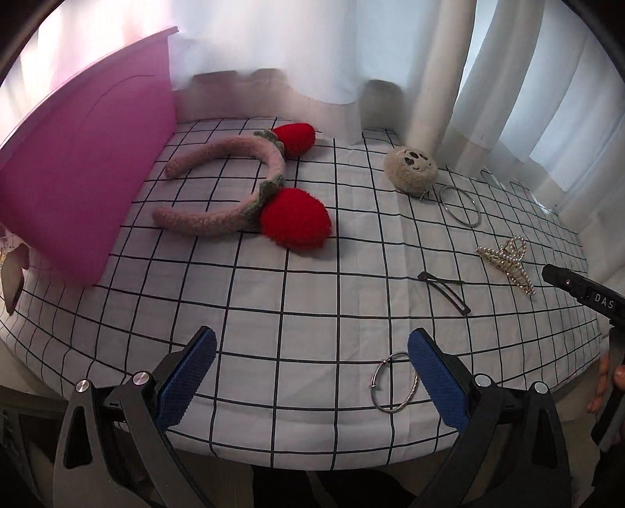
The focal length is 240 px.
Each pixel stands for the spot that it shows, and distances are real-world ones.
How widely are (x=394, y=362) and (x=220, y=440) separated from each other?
0.159m

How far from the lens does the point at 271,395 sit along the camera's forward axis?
164 mm

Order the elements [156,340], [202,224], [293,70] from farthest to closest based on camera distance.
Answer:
[293,70] → [202,224] → [156,340]

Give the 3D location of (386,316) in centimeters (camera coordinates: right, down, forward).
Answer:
(6.6, 4.9, 20.5)

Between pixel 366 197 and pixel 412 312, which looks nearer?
pixel 412 312

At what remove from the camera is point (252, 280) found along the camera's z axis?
0.688ft

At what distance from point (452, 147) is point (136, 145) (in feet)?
1.483

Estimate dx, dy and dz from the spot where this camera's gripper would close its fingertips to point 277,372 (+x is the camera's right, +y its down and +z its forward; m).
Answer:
(-0.029, 0.053, 0.044)

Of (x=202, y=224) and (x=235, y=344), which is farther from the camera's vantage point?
(x=202, y=224)

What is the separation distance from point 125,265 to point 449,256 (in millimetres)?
363

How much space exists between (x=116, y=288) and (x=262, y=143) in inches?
9.19

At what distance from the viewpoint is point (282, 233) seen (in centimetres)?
20.8

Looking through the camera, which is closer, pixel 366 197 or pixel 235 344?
pixel 235 344

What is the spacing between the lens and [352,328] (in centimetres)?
19.8

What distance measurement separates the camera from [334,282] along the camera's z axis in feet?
0.710

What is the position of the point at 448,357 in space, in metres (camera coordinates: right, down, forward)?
(0.053, 0.038, 0.078)

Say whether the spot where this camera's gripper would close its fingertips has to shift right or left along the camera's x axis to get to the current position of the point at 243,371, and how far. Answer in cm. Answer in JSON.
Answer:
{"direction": "left", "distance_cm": 5.6}

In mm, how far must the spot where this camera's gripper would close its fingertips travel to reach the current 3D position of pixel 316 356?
68

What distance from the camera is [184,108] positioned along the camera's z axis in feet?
1.011

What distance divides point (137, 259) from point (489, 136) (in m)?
0.482

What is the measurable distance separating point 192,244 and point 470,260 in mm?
315

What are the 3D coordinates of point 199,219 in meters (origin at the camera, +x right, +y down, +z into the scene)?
(-0.108, -0.040, 0.204)

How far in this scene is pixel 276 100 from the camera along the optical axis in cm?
32.2

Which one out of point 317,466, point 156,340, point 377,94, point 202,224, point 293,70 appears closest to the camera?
point 317,466

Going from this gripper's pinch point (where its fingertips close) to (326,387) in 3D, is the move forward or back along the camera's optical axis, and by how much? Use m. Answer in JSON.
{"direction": "forward", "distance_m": 0.041}

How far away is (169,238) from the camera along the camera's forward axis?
22.2 centimetres

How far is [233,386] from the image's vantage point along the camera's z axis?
0.164 meters
